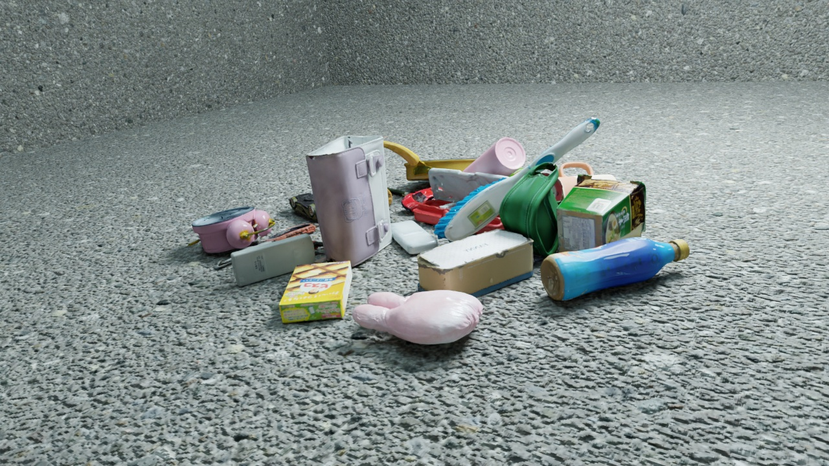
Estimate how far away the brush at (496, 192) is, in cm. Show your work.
Opposite edges: (438, 238), (593, 118)
Real size parallel to the image plane ≈ 32.8 cm
Size in pixels = √((593 - 438)² + (238 - 118)²) = 196 px
Focal length ≈ 590 px
Depth = focal length × real size / size in pixels = 590 × 32.8 / 196 = 98.7 cm
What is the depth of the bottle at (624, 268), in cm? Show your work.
Opposite edges: (541, 282), (688, 245)
Real size parallel to the image plane ≈ 21.2 cm
Size in pixels = √((688 - 541)² + (282 - 245)²) = 152 px
Depth = focal length × real size / size in pixels = 590 × 21.2 / 152 = 82.3 cm
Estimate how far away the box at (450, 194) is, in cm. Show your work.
Opposite edges: (413, 210), (500, 220)
Real size parallel to the image plane ≈ 16.6 cm
Size in pixels = √((500 - 413)² + (220 - 210)²) = 88 px
Depth = focal length × real size / size in pixels = 590 × 16.6 / 88 = 111.3 cm
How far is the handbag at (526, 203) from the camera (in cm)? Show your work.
Opposite edges: (548, 162), (540, 256)
Real size parallel to the image plane ≈ 15.0 cm
Size in pixels = √((548 - 540)² + (256 - 162)²) = 94 px
Depth = focal length × real size / size in pixels = 590 × 15.0 / 94 = 94.1 cm
